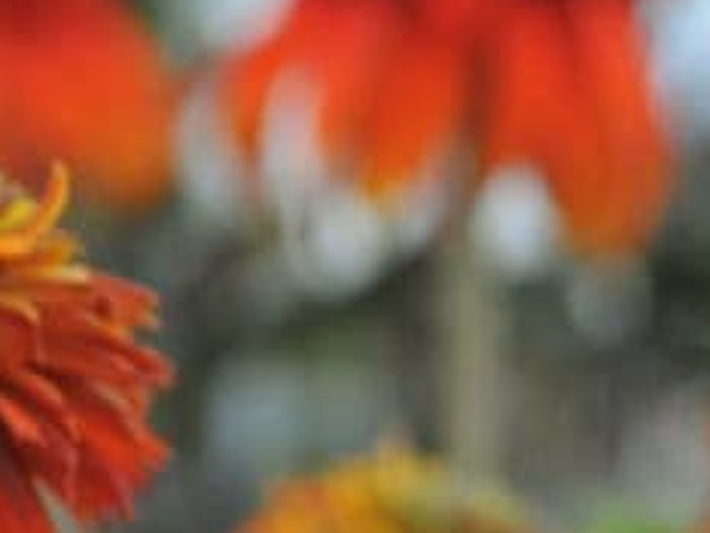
**Question:** How far from the camera would you say the flower stalk at column 470, row 345 is?
(A) 15 in
(B) 28 in
**Answer:** B

